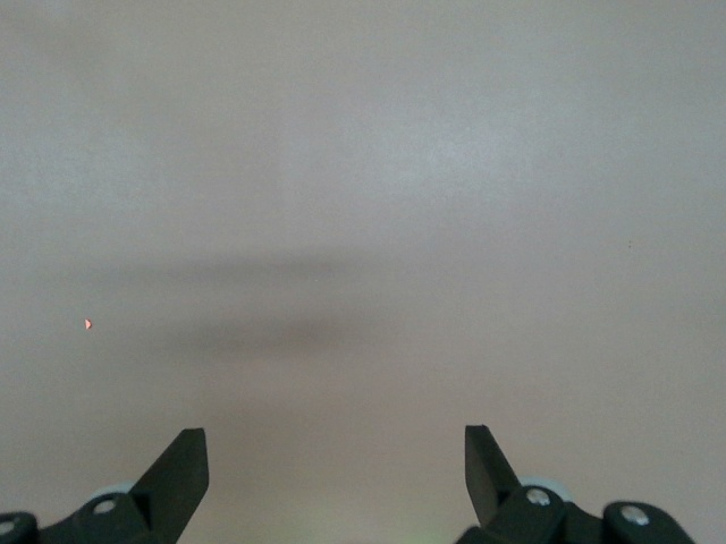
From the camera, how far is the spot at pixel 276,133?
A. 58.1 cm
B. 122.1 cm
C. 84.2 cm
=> A
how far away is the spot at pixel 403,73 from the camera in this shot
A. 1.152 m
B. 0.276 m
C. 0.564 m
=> C
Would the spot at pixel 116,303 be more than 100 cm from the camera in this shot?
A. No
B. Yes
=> A
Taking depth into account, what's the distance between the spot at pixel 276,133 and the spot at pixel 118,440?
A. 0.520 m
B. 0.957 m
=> A
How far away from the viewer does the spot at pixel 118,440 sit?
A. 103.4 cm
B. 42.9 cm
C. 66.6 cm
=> C
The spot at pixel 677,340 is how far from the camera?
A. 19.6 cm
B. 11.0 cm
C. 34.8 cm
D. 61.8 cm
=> D
